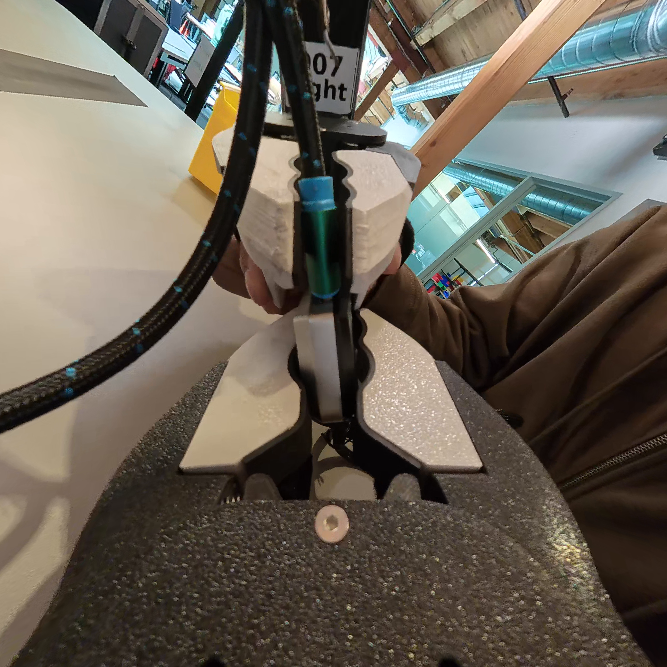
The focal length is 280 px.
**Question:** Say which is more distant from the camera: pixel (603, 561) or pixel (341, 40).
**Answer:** pixel (603, 561)

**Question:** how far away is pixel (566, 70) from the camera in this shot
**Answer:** around 73.1 inches

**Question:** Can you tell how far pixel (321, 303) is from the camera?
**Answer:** around 3.4 inches

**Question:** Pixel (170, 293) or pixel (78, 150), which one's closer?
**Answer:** pixel (170, 293)

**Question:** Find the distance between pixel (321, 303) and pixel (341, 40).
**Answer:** around 5.7 inches

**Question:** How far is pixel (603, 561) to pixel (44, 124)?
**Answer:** around 22.5 inches

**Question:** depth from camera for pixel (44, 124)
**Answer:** around 8.8 inches

